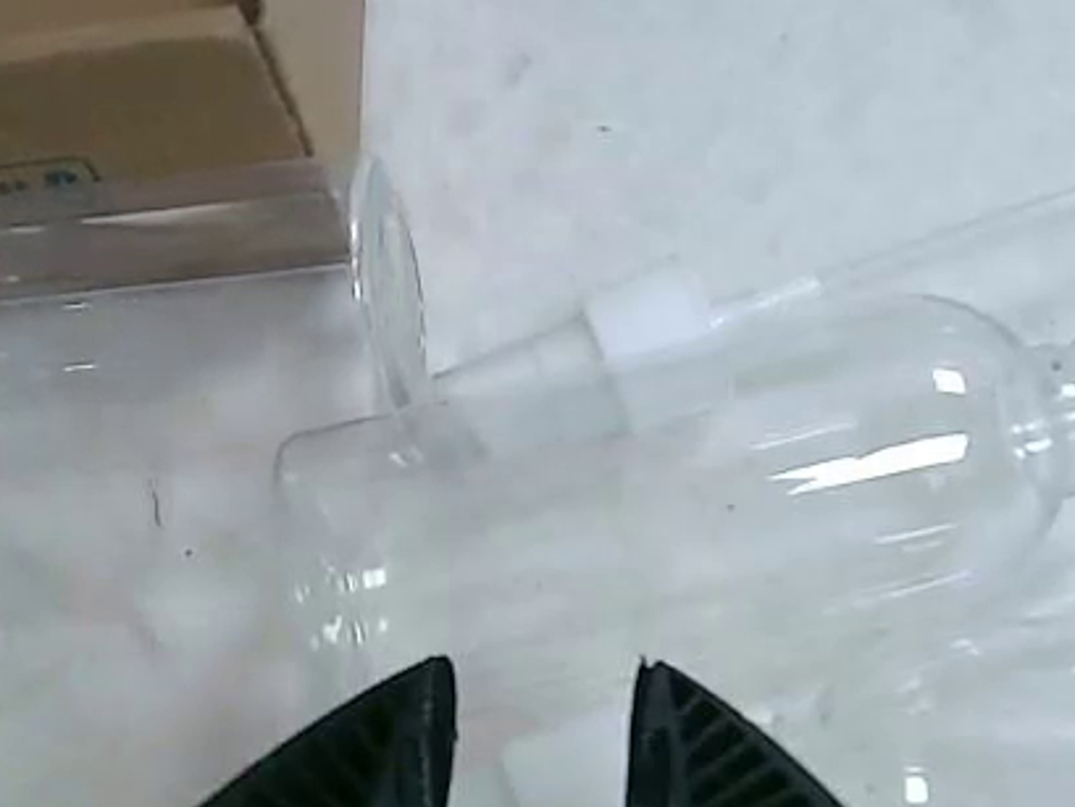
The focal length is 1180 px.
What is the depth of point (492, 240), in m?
0.225
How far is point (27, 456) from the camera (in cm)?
22.2
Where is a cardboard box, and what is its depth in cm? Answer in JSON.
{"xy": [6, 67], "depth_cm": 17.5}
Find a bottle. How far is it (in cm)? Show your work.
Location: (731, 503)
Edge pixels: (704, 335), (777, 676)
Size in pixels = √((777 − 704)² + (676 − 335)²) = 349 px
Physical size ≈ 6.2 cm
Depth = focal length × physical size / size in pixels = 1180 × 6.2 / 349 = 21.0 cm
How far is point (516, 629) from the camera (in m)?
0.198
